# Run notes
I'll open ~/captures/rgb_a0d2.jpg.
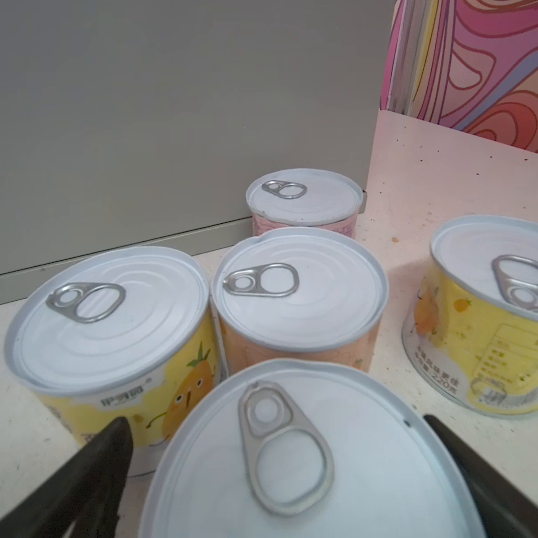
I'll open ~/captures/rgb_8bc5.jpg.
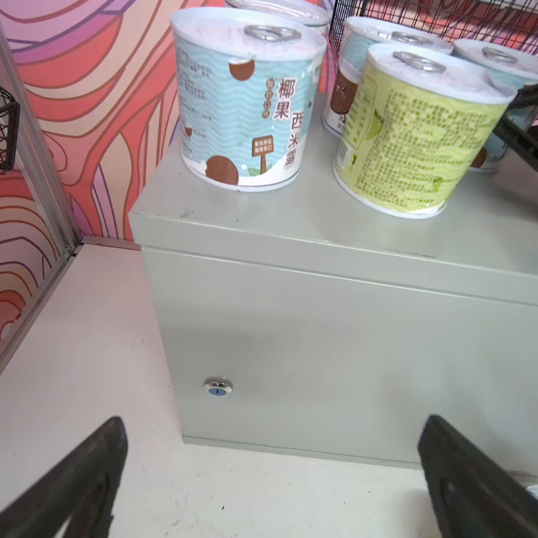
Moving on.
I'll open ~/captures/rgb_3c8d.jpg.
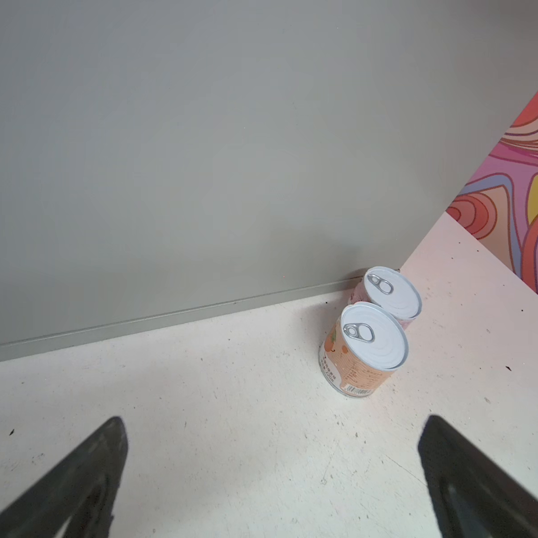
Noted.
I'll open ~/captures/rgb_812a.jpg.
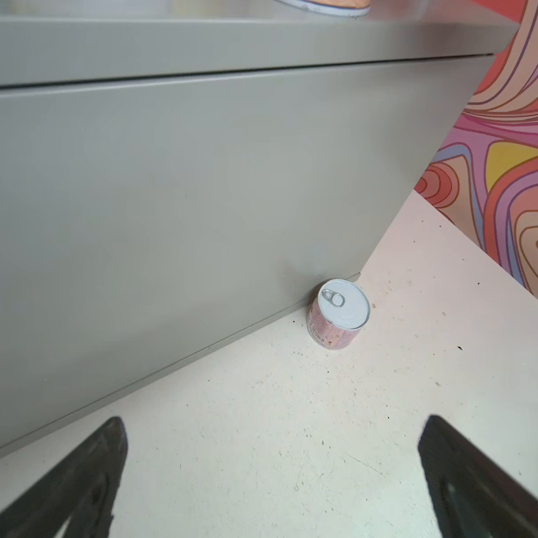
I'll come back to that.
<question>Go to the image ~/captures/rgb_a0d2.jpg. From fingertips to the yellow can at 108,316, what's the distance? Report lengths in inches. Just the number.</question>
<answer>3.0</answer>
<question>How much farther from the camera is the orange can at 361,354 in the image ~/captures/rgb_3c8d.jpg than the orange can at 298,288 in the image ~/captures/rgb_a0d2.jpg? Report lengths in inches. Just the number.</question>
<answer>6.2</answer>
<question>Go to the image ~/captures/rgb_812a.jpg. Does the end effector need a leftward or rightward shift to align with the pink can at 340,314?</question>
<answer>right</answer>
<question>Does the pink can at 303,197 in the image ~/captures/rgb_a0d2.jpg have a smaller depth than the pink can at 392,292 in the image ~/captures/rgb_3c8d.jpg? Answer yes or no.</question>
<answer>yes</answer>
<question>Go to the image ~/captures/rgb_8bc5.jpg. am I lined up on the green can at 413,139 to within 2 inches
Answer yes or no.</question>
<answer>no</answer>
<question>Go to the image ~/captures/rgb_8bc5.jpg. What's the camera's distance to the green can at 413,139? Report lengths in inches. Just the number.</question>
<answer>5.7</answer>
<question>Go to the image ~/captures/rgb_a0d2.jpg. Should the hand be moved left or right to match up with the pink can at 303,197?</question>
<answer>right</answer>
